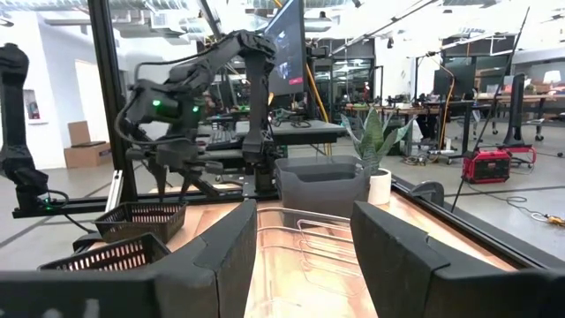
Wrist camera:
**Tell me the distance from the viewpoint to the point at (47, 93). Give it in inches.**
164.3 inches

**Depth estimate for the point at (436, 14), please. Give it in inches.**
201.2 inches

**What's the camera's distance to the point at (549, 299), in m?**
0.036 meters

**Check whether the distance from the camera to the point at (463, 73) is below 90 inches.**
no

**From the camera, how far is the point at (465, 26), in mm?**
5092 millimeters

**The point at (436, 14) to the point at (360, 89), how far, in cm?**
185.1 centimeters

